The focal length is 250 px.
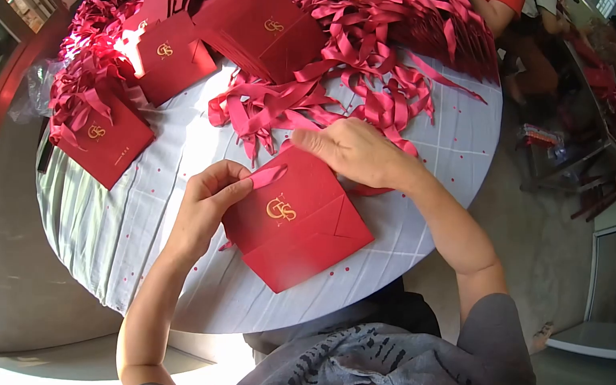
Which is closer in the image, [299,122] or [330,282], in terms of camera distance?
[330,282]

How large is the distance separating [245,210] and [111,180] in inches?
11.42

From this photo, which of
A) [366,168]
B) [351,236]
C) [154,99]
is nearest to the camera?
[366,168]

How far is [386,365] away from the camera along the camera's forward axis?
0.219 m

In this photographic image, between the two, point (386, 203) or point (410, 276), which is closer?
point (386, 203)

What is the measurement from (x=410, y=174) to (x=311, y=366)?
0.232 metres

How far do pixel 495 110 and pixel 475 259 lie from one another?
1.011 ft

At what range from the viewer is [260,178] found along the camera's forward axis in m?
0.263

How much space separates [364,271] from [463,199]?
0.187 meters

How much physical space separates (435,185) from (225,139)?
294 millimetres

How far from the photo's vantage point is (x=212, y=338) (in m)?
1.031

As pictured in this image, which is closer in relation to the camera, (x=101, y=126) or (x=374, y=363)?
(x=374, y=363)

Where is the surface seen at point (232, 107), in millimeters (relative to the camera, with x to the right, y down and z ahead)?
(-114, -129, 347)

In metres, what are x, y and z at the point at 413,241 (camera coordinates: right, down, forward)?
(0.143, 0.066, 0.310)

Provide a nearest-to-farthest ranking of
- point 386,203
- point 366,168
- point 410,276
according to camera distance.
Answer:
point 366,168 < point 386,203 < point 410,276

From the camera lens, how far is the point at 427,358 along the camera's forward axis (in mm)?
188

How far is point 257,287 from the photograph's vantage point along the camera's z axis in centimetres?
29.9

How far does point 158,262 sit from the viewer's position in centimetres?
21.4

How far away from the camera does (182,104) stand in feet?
1.242

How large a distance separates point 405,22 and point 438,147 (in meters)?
0.227

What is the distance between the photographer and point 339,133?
0.233 metres

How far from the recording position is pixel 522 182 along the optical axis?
1.141 metres

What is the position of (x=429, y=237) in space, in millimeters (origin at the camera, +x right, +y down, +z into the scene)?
(167, 62, 308)
